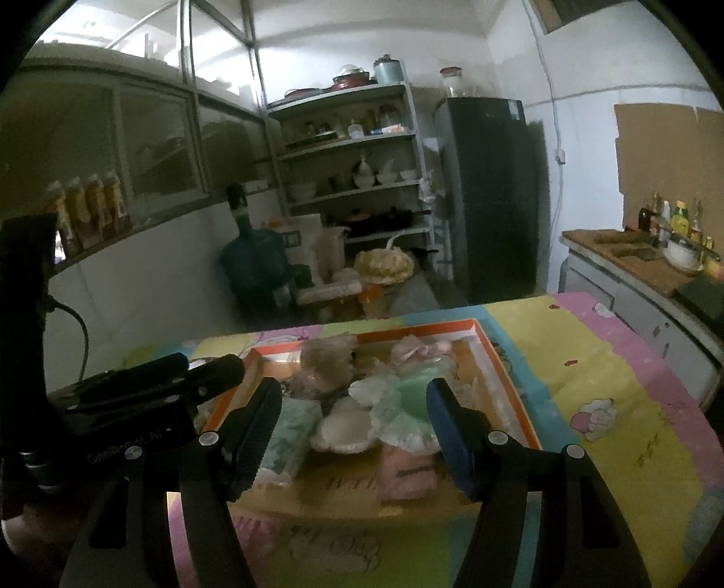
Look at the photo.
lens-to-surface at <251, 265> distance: 97.9cm
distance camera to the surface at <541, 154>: 143.8cm
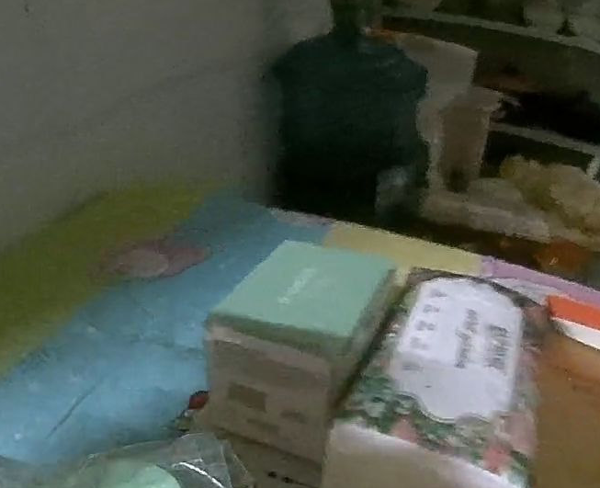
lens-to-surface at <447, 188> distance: 134.6cm
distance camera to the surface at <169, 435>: 25.9cm
